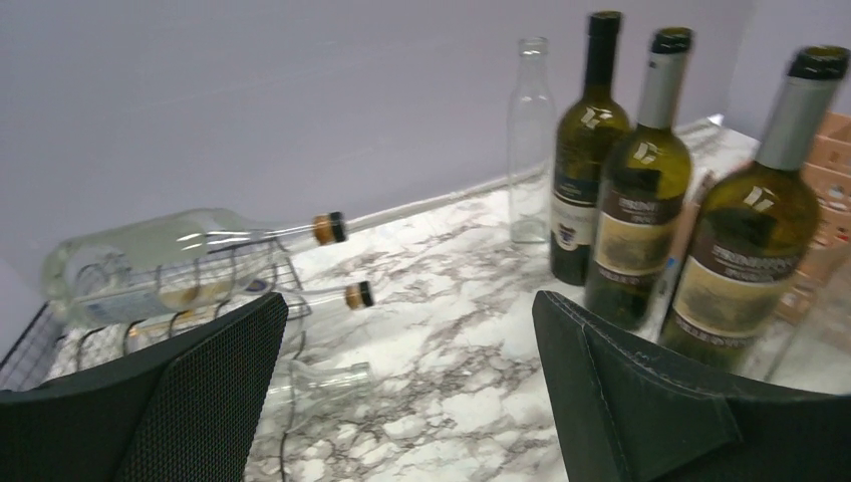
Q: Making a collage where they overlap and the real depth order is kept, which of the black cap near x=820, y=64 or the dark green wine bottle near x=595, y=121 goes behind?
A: the dark green wine bottle
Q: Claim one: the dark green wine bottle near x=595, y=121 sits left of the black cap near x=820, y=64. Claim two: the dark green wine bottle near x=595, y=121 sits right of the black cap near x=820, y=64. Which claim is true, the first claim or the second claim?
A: the first claim
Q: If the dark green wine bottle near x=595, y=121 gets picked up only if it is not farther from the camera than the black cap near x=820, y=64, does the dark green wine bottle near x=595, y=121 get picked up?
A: no
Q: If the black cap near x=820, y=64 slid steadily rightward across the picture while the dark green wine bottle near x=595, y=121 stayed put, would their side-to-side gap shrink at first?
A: no
